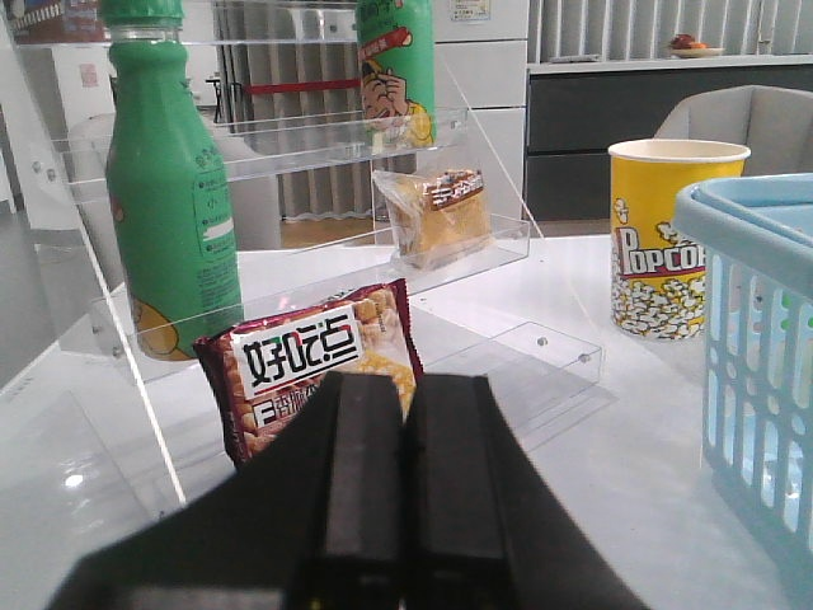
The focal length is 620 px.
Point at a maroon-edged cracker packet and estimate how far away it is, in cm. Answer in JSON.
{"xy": [313, 362], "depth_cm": 36.9}
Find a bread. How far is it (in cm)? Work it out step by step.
Location: (438, 217)
Edge pixels: (391, 222), (486, 207)
Apparent size = sqrt((486 - 391)^2 + (222 - 207)^2) = 96 px
Actual size ≈ 8.0 cm
Distance from the camera = focal length * actual size / apparent size = 620 * 8.0 / 96 = 51.7 cm
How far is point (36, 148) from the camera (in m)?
0.41
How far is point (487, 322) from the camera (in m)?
0.66
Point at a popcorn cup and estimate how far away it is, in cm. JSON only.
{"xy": [661, 235], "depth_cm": 56.0}
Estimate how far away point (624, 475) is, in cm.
41.7
